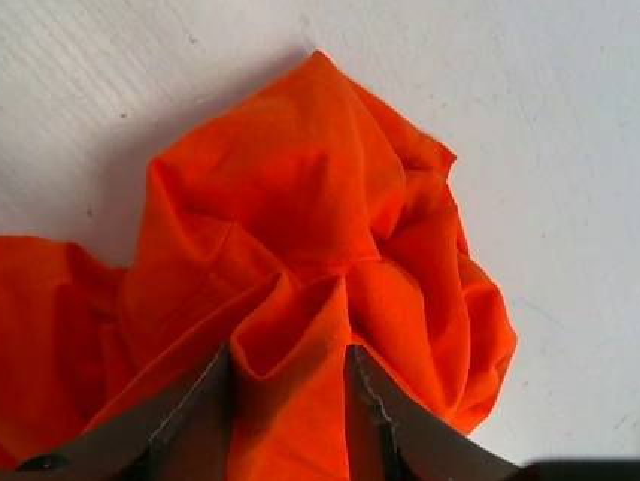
Now find how far the spot at x=358, y=417 is from the spot at x=573, y=289. Report lengths in mm. -> 298 millimeters.
How far off is the spot at x=17, y=360 from whoever took this picture? Report lengths in mm. -> 163 millimeters.
How far away does the spot at x=573, y=289 sit from the point where this was shot? Report lengths in mm. -> 361 millimeters.
What's the distance from my viewpoint to the spot at x=342, y=106? Report lengths in mm. -> 193 millimeters.
Depth to the spot at x=175, y=317, please. Report lengths in mm. -> 174 millimeters.
